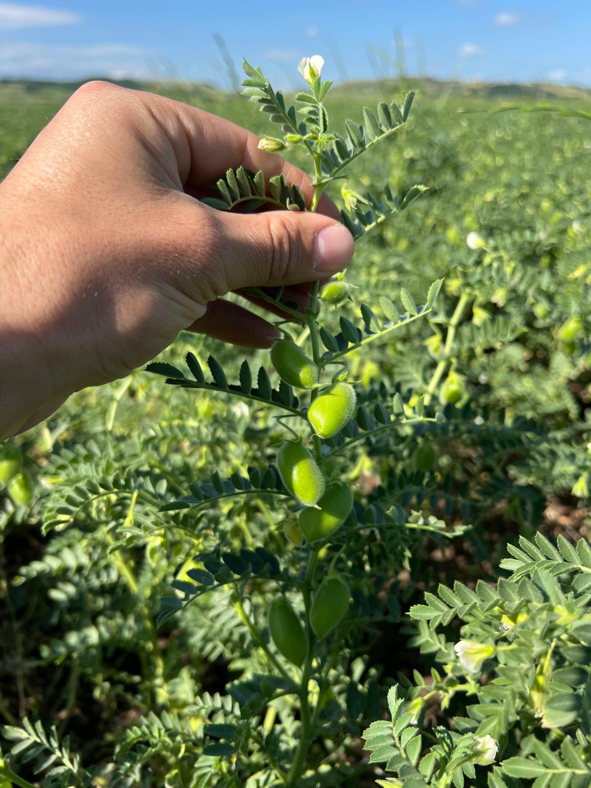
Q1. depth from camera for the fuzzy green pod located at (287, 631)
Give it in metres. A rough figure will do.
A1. 0.27 m.

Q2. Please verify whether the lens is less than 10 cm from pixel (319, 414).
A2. No.

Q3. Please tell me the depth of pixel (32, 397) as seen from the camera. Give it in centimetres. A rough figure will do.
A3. 25 cm.

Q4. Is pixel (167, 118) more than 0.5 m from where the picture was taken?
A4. No.

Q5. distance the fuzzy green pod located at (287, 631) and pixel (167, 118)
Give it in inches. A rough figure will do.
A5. 7 in.

